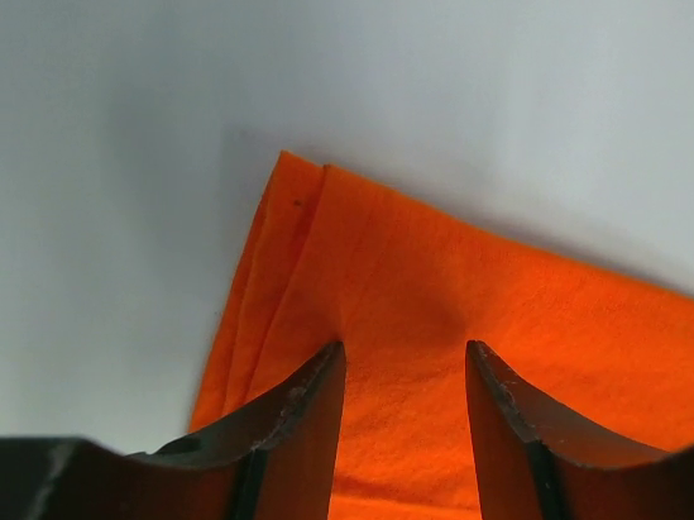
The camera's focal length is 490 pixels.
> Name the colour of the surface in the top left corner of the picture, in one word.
Grey
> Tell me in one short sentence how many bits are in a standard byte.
A standard byte has eight bits.
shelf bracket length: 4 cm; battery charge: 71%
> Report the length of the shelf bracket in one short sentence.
The shelf bracket is 4 cm long.
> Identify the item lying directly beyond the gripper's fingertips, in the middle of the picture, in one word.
Cloth
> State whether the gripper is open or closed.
The gripper is open.
> How far off is the cloth located at [405, 405] from the hand's fingertips in cm?
2.4 centimetres
